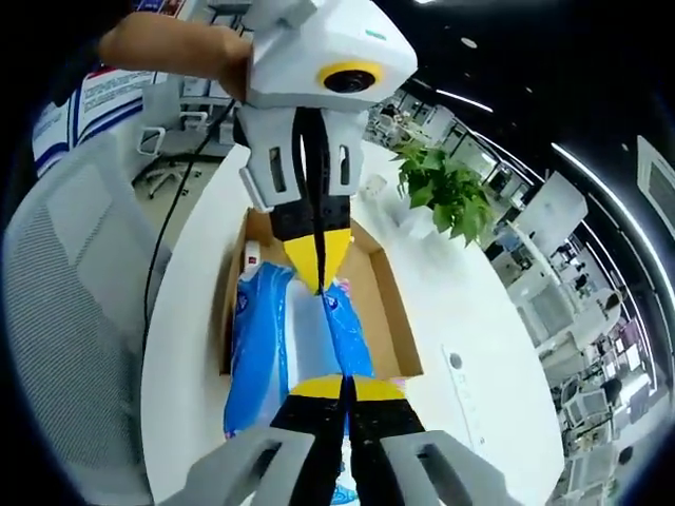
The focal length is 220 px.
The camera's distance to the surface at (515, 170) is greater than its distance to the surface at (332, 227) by 418.8cm.
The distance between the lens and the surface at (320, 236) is 14.3cm.
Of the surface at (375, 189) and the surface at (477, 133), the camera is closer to the surface at (375, 189).
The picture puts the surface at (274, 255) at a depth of 42.6cm.
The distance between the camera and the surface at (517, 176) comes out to 431.9cm.
